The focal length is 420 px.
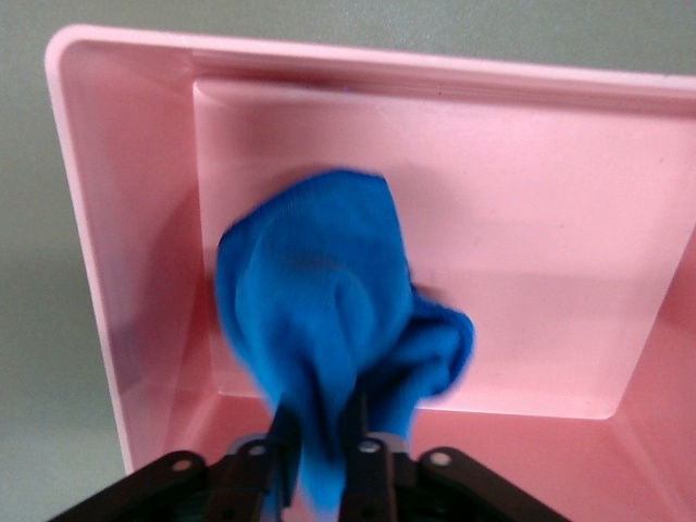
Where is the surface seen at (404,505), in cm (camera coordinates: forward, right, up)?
(10.6, 1.4, -6.1)

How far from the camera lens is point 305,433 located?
0.138 metres

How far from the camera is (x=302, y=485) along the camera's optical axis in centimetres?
14.2

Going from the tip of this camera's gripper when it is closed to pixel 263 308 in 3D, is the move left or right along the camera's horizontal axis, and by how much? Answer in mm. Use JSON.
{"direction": "left", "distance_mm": 20}

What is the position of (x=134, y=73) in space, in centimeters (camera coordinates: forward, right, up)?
(17.4, -9.0, 7.9)

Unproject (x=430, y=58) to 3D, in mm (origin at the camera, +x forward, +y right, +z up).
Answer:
(129, 25, 63)

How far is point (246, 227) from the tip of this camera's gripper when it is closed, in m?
0.103

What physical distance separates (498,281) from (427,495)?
0.593ft

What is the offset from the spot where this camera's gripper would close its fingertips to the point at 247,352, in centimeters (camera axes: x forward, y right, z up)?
(0.7, -3.1, 2.3)

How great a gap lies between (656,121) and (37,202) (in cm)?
35.3

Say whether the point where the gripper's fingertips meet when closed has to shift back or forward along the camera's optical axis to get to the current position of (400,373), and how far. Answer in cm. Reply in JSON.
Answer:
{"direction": "forward", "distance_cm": 2.9}

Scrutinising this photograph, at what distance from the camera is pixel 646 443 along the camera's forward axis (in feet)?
0.916

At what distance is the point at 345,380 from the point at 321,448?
0.023 meters

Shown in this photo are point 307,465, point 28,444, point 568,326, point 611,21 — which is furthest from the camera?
point 28,444

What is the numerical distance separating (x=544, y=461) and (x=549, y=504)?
0.030 meters

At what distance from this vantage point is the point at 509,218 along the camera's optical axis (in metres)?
0.246

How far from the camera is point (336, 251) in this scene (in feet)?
0.599

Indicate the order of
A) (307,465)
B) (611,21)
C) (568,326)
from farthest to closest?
1. (568,326)
2. (611,21)
3. (307,465)

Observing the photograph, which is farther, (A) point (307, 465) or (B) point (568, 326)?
(B) point (568, 326)

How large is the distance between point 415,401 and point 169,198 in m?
0.156

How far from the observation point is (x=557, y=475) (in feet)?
0.878

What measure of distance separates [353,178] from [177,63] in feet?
0.310

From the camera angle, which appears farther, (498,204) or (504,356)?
(504,356)

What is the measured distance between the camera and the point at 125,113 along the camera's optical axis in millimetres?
173

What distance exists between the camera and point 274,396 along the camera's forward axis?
14.8 cm

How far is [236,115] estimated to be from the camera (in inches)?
8.92

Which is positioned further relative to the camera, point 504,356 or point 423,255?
point 504,356
